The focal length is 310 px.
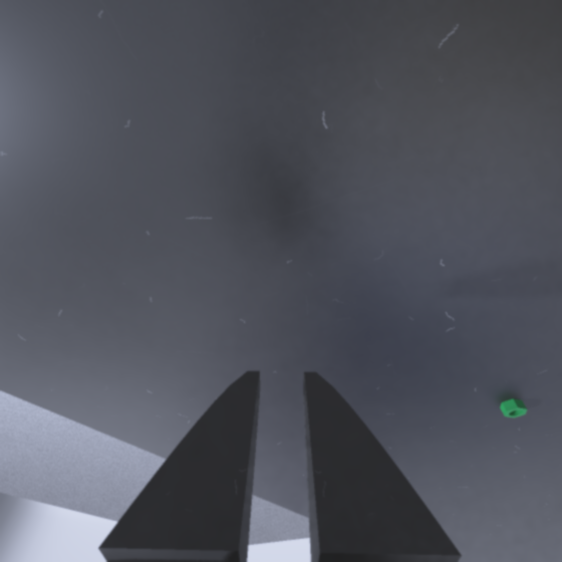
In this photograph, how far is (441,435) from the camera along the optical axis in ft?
0.84

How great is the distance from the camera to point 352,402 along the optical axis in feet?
0.74

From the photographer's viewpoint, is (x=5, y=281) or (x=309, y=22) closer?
(x=309, y=22)

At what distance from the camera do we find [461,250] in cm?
13.5

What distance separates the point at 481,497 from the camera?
1.195 ft

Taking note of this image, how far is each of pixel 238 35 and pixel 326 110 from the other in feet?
0.11

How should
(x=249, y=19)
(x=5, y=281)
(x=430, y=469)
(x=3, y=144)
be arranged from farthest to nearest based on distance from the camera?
(x=430, y=469) → (x=5, y=281) → (x=3, y=144) → (x=249, y=19)

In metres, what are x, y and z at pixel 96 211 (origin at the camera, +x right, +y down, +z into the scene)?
(-0.074, -0.028, 0.126)

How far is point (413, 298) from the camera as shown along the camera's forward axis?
0.508 feet

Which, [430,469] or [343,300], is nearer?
[343,300]

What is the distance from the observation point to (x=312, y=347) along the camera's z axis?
0.18m

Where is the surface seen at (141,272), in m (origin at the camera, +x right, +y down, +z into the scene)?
(-0.066, -0.004, 0.147)

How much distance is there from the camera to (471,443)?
266 millimetres

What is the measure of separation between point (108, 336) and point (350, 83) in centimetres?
17.3

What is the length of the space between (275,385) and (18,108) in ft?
0.61

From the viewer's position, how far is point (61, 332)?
0.18m

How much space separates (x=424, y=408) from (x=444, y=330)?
0.09 metres
